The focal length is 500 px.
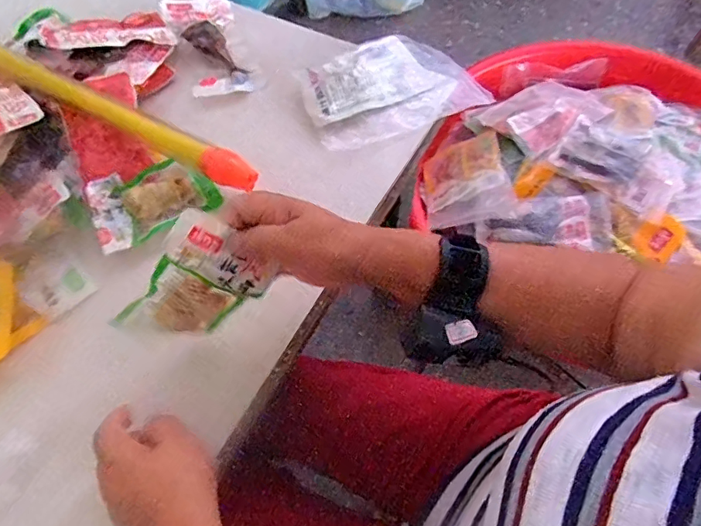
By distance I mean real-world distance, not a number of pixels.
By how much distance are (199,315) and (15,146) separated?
28.6 cm

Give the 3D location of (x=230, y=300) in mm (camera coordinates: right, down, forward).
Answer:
(-88, 28, 369)

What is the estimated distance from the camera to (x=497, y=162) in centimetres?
82.3

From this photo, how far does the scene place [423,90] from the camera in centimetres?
53.6

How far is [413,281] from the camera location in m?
0.347

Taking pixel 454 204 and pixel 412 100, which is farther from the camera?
pixel 454 204

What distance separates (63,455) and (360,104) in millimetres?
414

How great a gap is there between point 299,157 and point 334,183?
4.8 centimetres

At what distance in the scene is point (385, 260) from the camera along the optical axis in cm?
34.7

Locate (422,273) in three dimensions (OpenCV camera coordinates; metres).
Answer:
(0.050, 0.007, 0.349)

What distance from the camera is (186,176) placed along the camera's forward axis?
489mm

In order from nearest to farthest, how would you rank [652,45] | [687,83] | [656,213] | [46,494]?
1. [46,494]
2. [656,213]
3. [687,83]
4. [652,45]

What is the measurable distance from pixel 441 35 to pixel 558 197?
742mm

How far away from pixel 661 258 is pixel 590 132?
228mm

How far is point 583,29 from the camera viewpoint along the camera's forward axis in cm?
126.8

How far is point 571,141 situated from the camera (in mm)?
805

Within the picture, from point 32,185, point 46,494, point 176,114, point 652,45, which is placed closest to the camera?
point 46,494

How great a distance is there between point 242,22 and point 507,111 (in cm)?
50.5

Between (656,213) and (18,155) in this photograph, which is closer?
(18,155)

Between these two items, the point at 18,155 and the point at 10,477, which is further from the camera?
the point at 18,155

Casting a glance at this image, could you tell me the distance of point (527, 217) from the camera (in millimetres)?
773

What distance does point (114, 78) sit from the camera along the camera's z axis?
52.0cm

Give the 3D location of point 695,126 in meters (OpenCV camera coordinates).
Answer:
(0.582, -0.230, 0.844)
